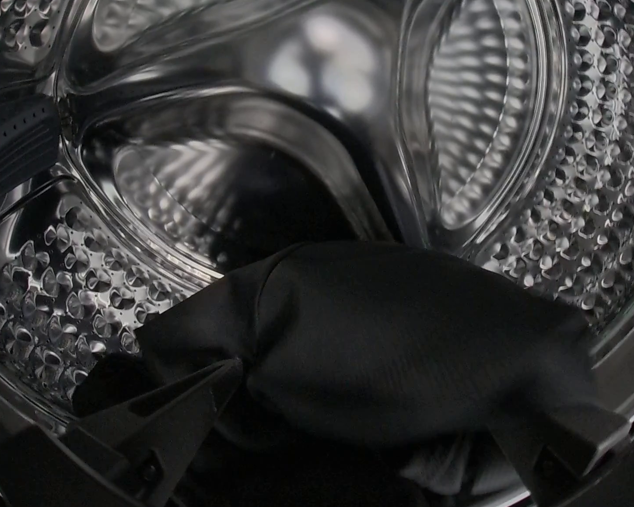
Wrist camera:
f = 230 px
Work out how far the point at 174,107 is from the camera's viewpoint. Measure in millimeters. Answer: 137 millimeters
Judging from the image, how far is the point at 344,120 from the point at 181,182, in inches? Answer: 6 inches
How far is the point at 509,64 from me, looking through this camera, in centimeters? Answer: 13 centimeters
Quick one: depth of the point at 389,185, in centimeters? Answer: 18 centimeters
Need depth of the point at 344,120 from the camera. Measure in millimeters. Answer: 146 millimeters
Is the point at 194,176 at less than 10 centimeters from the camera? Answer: no
